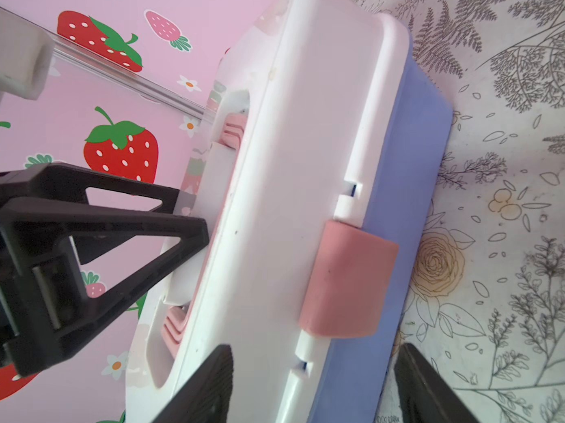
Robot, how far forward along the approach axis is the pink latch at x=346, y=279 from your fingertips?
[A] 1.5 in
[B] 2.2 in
A
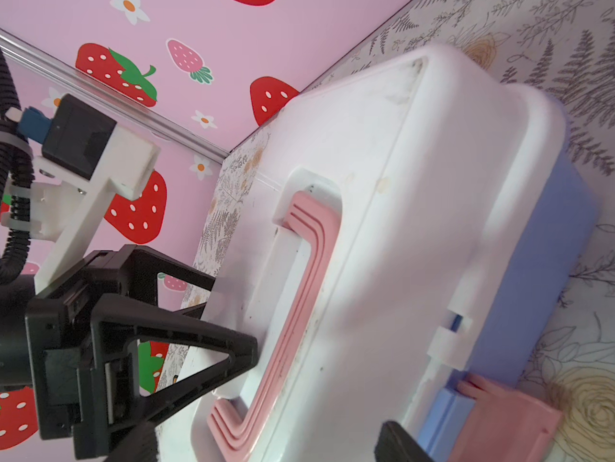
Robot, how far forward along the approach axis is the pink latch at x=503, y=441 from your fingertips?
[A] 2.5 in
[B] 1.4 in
B
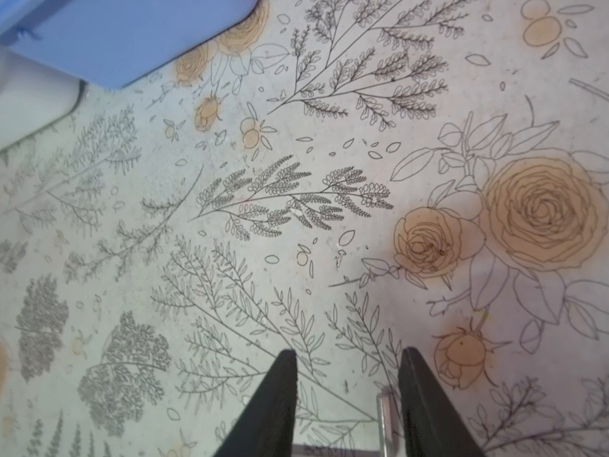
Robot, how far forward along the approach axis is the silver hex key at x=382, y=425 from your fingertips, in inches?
0.2 in
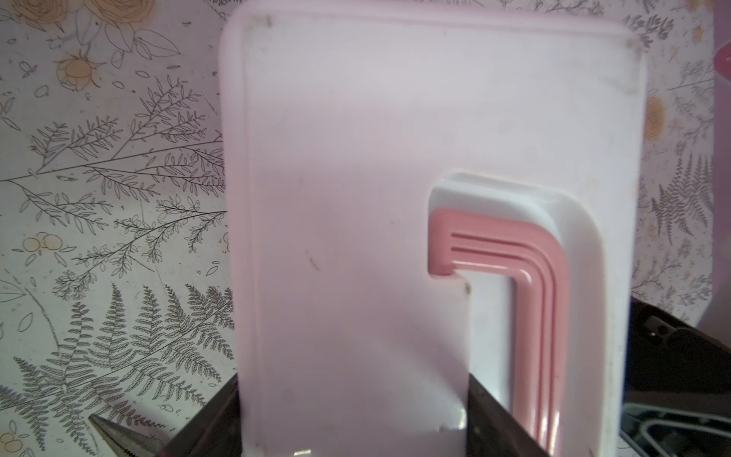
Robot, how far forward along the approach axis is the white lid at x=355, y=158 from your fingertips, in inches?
0.5 in
